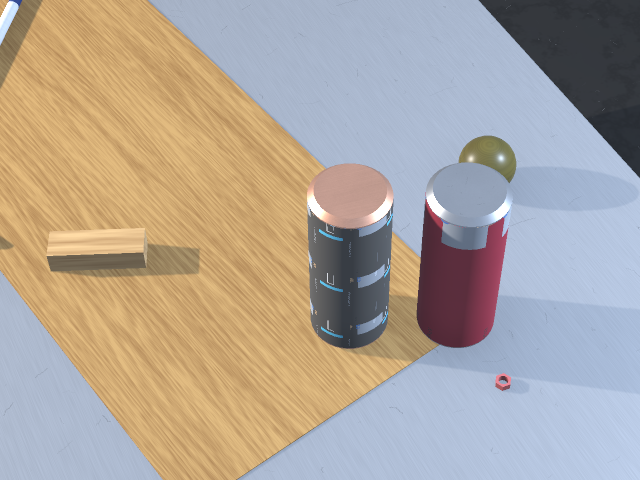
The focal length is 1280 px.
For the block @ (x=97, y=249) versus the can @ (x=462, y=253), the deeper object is the block.
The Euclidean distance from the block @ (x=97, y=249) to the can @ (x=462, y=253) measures twenty-seven centimetres.
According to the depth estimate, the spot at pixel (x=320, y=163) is ninety-eight centimetres from the camera.
